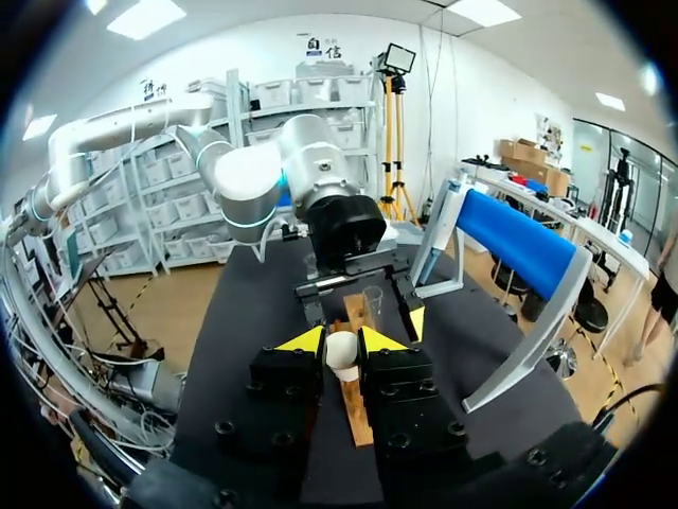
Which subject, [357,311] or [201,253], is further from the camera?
[201,253]

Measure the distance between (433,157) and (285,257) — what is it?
95.88 inches

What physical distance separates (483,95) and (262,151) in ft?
10.919

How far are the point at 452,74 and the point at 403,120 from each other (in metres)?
1.050

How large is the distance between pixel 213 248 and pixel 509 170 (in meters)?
2.984

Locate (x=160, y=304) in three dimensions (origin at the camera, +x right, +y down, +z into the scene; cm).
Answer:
(-168.0, 52.3, 149.1)

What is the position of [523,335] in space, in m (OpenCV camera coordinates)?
(0.385, 0.187, 0.333)

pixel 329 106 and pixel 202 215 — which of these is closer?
pixel 329 106

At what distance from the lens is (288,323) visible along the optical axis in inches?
17.48

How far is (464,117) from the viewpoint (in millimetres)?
2213

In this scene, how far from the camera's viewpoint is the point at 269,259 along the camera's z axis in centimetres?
67.5

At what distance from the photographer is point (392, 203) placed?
183.6 centimetres

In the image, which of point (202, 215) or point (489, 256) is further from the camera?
point (489, 256)

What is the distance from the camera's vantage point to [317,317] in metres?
0.228

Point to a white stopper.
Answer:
[341, 353]

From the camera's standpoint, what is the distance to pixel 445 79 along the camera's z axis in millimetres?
1942

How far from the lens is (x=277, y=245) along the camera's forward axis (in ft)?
2.469

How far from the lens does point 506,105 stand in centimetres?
215.4
